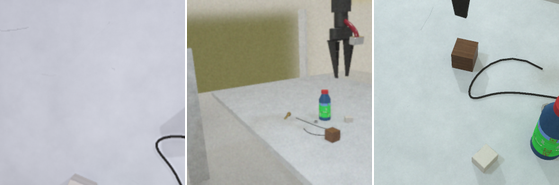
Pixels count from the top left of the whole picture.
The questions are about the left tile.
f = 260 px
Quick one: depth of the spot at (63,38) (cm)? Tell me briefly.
The camera is 33.7cm from the spot at (63,38).
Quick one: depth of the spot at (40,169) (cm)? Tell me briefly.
The camera is 35.0cm from the spot at (40,169).
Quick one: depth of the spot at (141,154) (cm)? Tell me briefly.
The camera is 31.7cm from the spot at (141,154).
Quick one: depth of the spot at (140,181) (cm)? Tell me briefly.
The camera is 31.8cm from the spot at (140,181).
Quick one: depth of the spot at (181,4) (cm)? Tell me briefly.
The camera is 30.1cm from the spot at (181,4).
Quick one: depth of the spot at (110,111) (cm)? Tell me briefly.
The camera is 32.5cm from the spot at (110,111).
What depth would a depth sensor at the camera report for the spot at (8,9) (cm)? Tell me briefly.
35.3cm, roughly.
